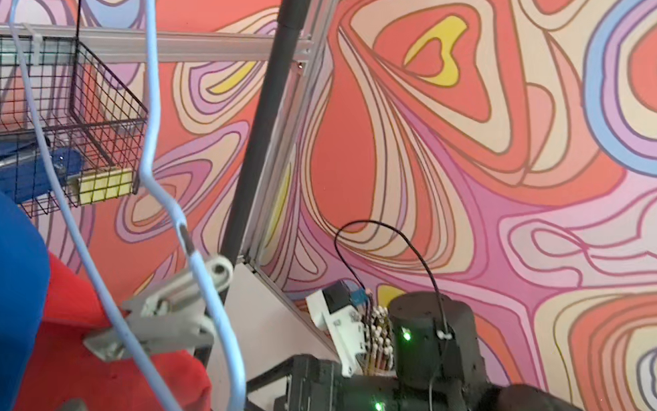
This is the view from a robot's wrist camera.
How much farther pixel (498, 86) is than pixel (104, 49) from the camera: 9.8 centimetres.
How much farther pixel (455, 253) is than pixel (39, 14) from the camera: 25.4 centimetres.
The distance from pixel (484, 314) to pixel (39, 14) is 69.9 centimetres.
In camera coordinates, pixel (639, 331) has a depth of 58.9 centimetres.
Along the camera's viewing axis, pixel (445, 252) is 72.6 centimetres out.
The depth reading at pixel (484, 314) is 71.1 centimetres.
